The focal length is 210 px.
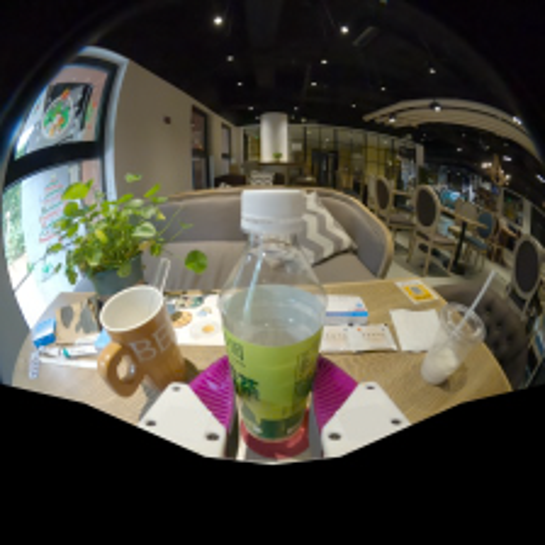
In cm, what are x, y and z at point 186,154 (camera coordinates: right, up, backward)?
(-132.7, 176.8, -266.2)

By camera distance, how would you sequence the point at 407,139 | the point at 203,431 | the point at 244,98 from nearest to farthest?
the point at 203,431, the point at 244,98, the point at 407,139

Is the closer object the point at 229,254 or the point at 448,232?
the point at 229,254

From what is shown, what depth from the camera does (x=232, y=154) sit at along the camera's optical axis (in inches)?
205.15

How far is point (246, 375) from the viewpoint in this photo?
0.098 metres

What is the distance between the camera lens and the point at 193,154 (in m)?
3.138

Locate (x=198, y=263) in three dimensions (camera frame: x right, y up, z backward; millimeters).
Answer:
(-151, 15, -408)

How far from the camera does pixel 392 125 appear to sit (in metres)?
4.238

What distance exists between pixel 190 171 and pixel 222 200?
2.279 metres

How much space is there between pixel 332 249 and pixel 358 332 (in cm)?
79.7

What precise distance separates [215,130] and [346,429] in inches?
203.35

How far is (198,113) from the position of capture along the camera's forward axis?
2.942 m

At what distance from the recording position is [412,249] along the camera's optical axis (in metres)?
2.326

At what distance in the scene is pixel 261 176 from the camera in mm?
3538

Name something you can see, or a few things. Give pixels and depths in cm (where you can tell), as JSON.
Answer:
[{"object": "yellow note", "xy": [419, 295], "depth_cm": 43.8}, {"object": "clear plastic bottle", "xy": [273, 312]}, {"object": "potted green plant", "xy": [108, 237], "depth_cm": 28.7}, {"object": "wooden table", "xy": [390, 366], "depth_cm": 27.0}, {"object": "cushioned bench", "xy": [232, 232], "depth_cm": 131.8}, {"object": "clear plastic cup", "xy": [448, 349]}]

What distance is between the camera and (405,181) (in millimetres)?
5271

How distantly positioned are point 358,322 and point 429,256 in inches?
88.15

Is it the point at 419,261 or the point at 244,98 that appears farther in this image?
the point at 244,98
